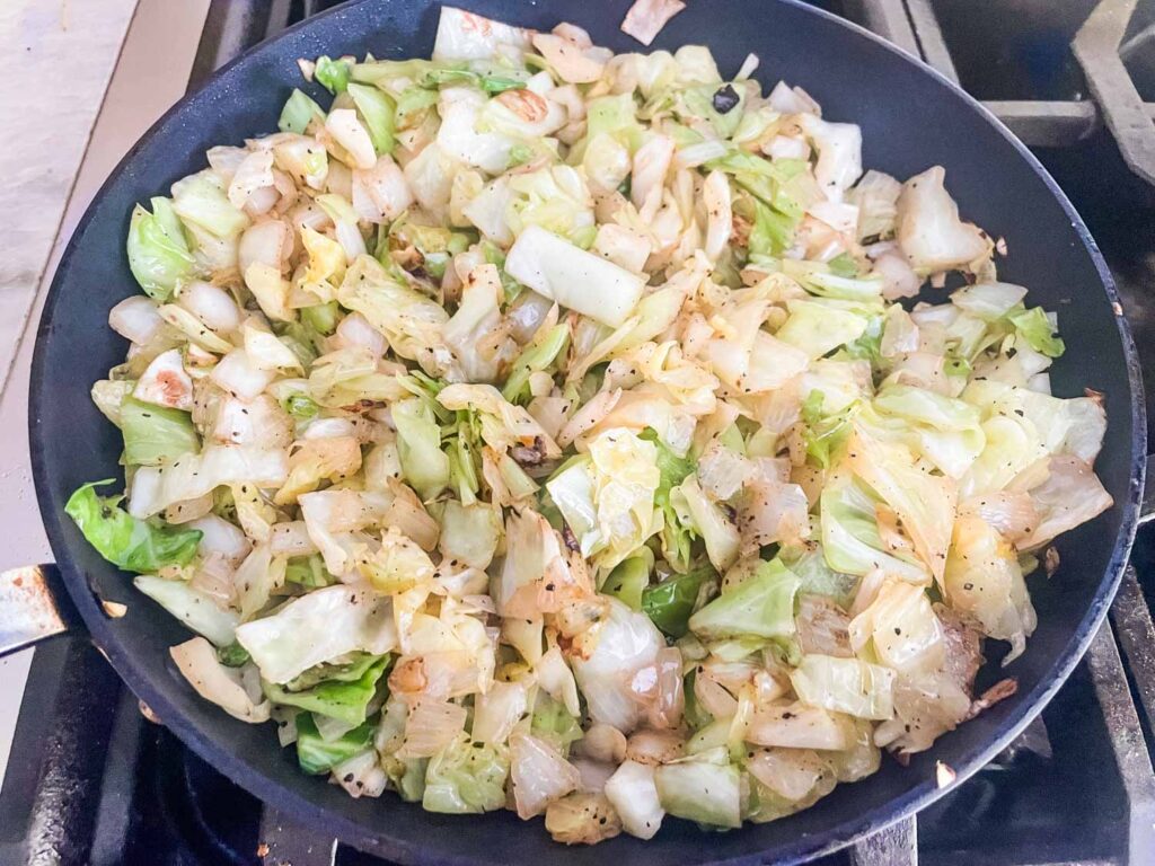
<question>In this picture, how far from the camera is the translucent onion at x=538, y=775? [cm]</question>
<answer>Roughly 27.9 cm.</answer>
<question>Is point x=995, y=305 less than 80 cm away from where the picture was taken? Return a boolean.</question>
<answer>True</answer>
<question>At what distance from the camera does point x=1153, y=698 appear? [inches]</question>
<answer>Roughly 12.3 in.</answer>
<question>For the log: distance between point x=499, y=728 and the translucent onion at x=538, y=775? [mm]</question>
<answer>Roughly 15 mm.</answer>
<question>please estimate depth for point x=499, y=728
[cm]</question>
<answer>Roughly 27.9 cm.</answer>
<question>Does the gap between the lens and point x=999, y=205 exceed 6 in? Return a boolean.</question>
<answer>True</answer>
